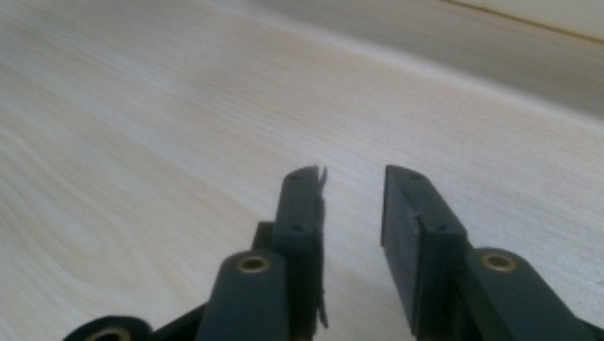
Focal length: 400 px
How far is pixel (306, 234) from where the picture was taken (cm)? Around 7.6 centimeters.
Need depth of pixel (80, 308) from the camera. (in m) Pixel (80, 308) sits about 0.166 meters away.
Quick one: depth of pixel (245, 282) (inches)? About 2.6 inches from the camera.
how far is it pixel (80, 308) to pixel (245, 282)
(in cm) Best guess: 13.5 centimeters.
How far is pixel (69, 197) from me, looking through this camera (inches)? The camera is 7.5 inches from pixel (69, 197).
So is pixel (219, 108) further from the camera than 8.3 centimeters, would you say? Yes
